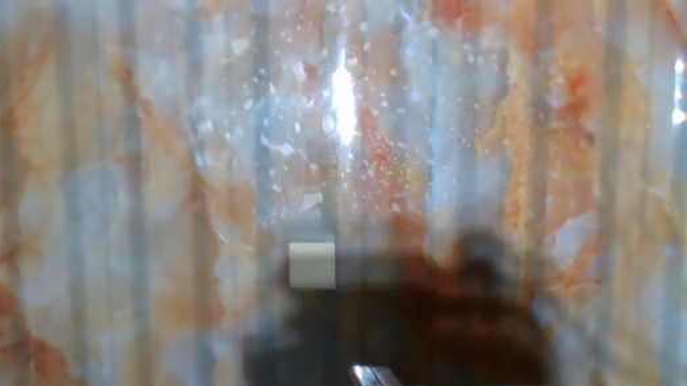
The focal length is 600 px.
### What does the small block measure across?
0.029 meters

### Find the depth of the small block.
0.388 meters

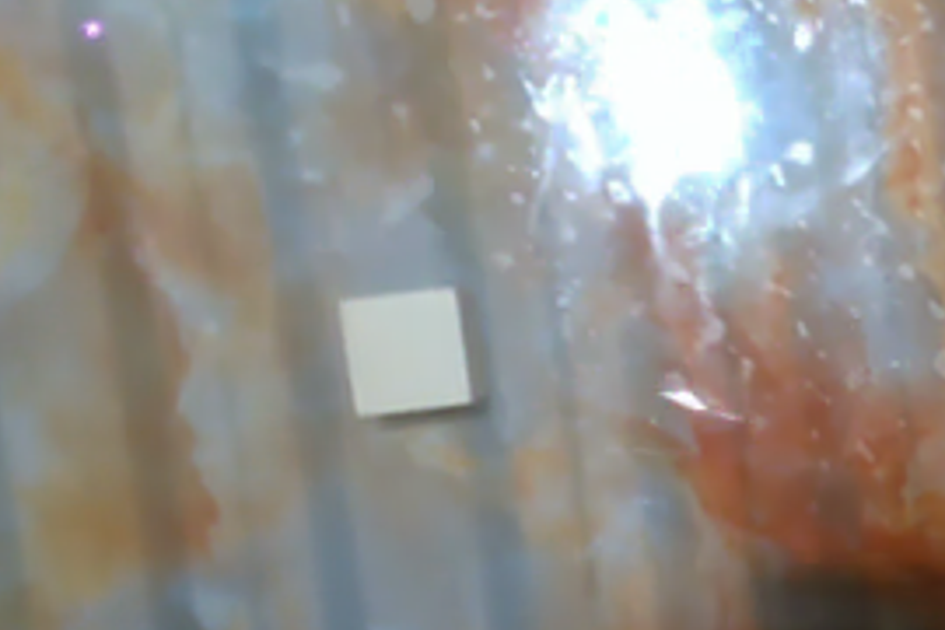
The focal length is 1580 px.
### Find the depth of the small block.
0.399 meters

